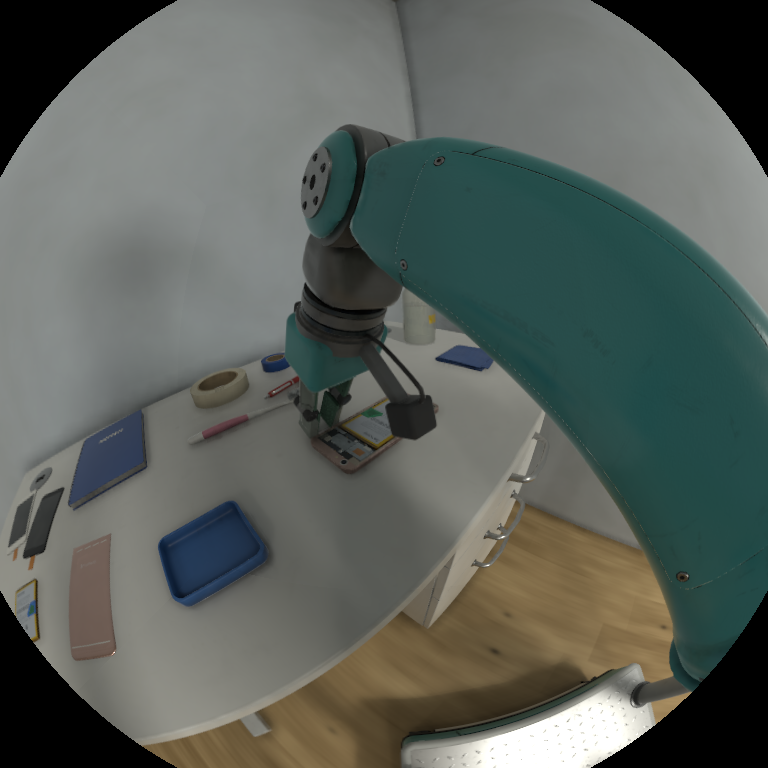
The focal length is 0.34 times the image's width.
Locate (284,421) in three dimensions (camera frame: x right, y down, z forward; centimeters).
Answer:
(-13.0, 4.9, 32.5)

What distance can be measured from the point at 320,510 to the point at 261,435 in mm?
147

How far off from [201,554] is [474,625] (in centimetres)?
83.7

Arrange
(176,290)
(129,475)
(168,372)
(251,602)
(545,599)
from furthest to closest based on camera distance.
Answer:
(545,599)
(168,372)
(176,290)
(129,475)
(251,602)

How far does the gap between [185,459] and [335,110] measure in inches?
35.16

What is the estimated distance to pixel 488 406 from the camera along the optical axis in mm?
324

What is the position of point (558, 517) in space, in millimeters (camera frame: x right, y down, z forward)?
(733, 560, 833)

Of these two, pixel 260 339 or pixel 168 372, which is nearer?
pixel 168 372

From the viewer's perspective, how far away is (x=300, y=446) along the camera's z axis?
0.911 feet

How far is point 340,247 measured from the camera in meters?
0.13

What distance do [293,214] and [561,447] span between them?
107.7 centimetres

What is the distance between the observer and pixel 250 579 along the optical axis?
135 millimetres

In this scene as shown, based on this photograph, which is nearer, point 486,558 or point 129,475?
point 129,475

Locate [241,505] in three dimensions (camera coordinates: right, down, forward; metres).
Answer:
(-0.131, 0.111, 0.199)

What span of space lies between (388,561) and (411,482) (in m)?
0.08

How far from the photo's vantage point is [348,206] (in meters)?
0.10

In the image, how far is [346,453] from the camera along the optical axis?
255 millimetres

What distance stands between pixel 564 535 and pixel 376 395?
100.9 centimetres

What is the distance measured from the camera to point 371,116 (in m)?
0.52

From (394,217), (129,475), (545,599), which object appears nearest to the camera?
(394,217)

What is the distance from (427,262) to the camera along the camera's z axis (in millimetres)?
74

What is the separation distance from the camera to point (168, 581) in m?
0.10
